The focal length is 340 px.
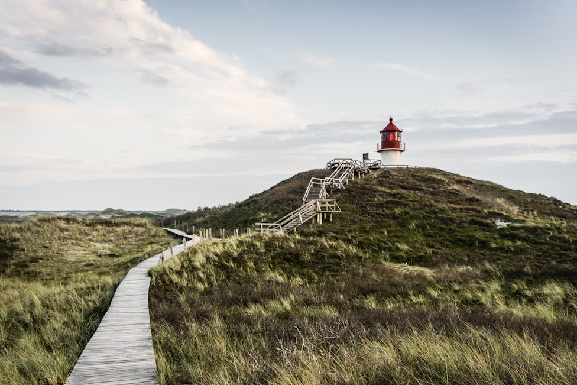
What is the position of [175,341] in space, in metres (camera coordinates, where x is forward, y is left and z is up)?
(6.51, 2.19, -2.90)

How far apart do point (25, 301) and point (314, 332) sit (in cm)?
986

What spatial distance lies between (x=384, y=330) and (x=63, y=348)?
6142 millimetres

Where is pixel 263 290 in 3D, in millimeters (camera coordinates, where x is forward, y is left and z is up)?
(11442, 837, -3335)

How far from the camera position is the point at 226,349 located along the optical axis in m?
5.81

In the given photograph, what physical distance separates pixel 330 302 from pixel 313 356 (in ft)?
17.0

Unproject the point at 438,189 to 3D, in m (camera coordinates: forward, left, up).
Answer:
(35.38, -15.82, 0.30)

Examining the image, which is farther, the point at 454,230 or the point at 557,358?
the point at 454,230

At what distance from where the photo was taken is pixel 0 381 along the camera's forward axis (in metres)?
4.99

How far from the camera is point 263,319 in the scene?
7.69 m

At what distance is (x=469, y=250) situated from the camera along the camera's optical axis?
1926cm

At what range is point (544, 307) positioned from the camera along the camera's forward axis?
9.00 metres

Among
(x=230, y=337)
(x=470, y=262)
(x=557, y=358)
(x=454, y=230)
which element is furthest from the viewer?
(x=454, y=230)

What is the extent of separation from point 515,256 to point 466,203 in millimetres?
14491

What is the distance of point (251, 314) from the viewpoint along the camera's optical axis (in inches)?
331

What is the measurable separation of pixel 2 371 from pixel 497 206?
115ft

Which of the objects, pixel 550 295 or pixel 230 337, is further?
pixel 550 295

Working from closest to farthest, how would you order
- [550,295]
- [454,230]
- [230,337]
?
[230,337]
[550,295]
[454,230]

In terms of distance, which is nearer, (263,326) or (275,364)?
(275,364)

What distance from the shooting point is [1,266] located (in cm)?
2022

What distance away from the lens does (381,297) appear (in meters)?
10.5

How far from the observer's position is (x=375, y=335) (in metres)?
6.21

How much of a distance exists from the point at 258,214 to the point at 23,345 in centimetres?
2665
